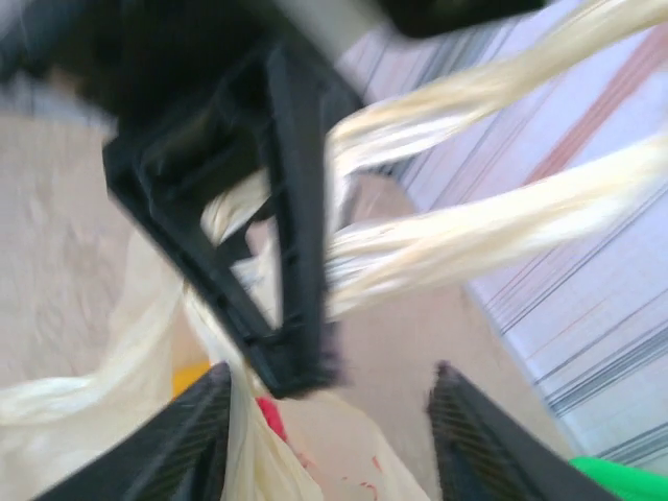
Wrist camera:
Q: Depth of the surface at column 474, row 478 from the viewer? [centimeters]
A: 7.2 cm or so.
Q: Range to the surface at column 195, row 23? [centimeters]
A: Around 8.9 cm.
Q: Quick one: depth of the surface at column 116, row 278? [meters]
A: It's about 0.427 m away.
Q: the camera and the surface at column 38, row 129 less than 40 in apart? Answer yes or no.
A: yes
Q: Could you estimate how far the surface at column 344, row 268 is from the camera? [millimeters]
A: I'd say 101 mm.
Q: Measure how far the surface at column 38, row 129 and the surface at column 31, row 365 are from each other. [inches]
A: Somewhere around 13.9 in.
